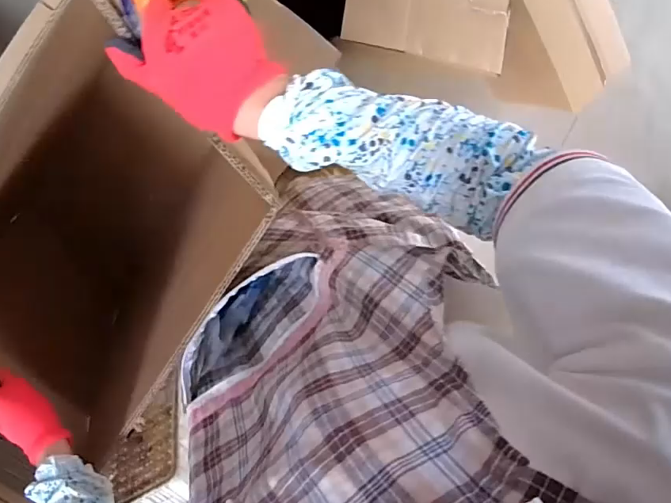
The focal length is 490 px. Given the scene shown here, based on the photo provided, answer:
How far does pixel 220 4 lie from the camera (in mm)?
319

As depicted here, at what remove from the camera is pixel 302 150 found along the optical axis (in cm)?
33.5

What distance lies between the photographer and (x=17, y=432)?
392mm

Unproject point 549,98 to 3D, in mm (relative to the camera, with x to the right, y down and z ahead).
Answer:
(721, -487, 1467)

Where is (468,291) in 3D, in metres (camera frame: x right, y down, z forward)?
(0.105, 0.034, 0.380)

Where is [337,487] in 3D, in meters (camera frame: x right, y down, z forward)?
(0.002, 0.115, 0.220)

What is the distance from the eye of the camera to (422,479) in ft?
0.641

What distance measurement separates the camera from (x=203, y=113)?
0.319 meters

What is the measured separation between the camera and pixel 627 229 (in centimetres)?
22.3

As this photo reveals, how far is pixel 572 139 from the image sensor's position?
5.301 feet

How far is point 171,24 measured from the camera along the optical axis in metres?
0.305

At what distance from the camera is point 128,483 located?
3.500ft
